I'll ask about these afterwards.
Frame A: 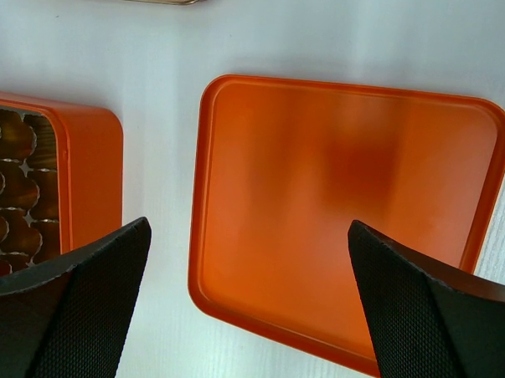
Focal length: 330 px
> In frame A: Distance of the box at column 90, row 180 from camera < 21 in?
yes
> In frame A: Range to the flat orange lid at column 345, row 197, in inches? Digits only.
8.3
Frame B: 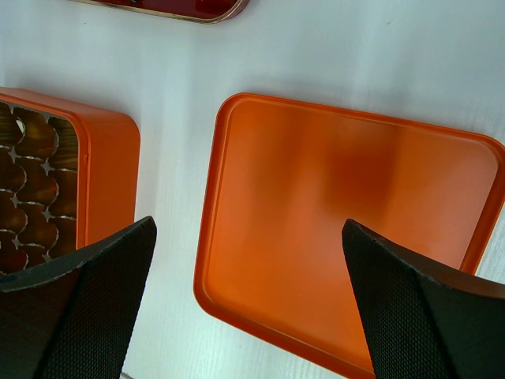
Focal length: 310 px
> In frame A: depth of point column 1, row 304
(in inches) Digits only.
2.5
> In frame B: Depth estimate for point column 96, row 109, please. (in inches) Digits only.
10.3
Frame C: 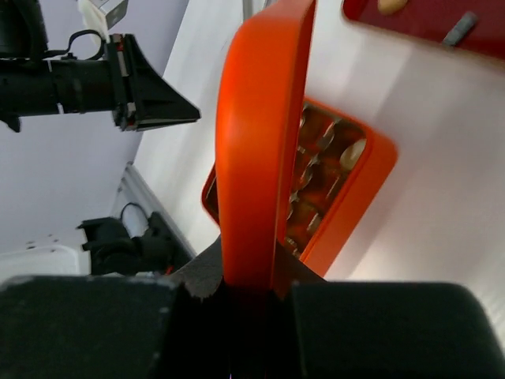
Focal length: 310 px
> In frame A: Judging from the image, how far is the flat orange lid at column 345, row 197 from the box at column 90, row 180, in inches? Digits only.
7.4
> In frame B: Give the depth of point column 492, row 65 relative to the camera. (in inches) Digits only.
6.6
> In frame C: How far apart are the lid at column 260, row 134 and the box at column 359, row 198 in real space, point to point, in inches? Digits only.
9.8
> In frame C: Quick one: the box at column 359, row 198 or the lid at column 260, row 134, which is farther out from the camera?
box
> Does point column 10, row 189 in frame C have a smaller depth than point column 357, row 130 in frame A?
no
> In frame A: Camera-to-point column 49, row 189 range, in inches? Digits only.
10.3
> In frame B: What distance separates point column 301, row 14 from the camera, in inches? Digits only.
7.9
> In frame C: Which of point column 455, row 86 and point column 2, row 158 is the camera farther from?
point column 2, row 158
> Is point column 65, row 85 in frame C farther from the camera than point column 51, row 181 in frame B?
yes
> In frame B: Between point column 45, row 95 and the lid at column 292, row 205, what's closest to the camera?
lid at column 292, row 205
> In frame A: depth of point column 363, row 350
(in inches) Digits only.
9.0
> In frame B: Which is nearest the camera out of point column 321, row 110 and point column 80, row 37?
point column 321, row 110
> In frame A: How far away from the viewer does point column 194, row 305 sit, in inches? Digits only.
11.0
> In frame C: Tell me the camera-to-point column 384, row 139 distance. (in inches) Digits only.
10.9
